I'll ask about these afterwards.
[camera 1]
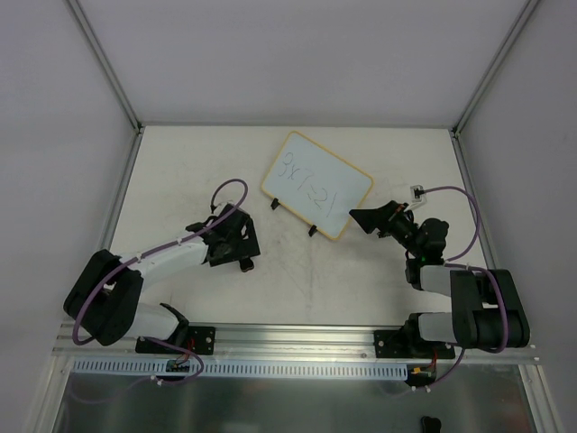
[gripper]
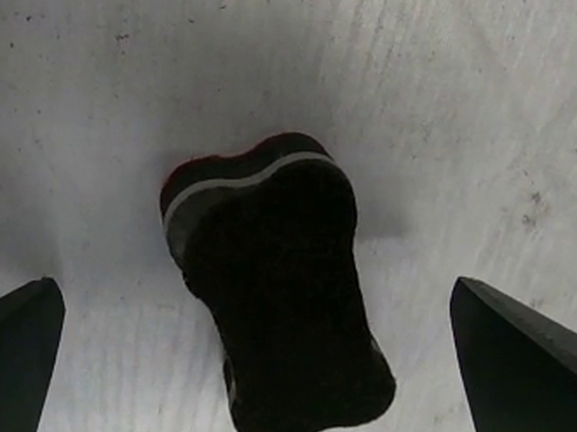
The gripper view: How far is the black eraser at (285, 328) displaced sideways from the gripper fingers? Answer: 6 mm right
